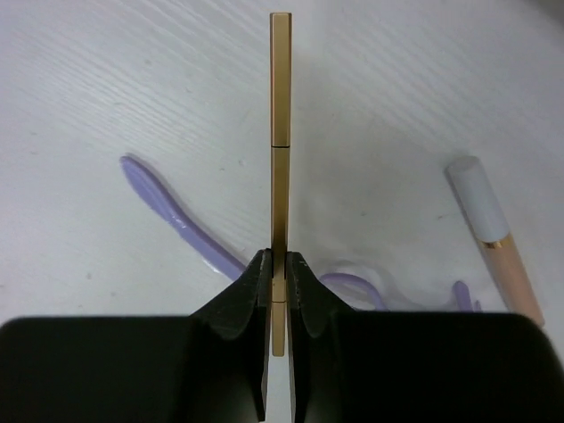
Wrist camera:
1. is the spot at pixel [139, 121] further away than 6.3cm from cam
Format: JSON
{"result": true}
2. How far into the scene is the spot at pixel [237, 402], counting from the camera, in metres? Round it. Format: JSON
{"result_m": 0.07}
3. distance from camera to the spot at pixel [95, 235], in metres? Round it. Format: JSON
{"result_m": 0.18}
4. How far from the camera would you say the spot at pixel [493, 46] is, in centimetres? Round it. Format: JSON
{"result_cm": 13}
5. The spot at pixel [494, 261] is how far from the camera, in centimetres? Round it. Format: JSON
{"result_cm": 16}
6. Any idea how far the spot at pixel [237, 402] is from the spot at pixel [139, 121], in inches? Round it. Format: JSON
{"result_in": 5}
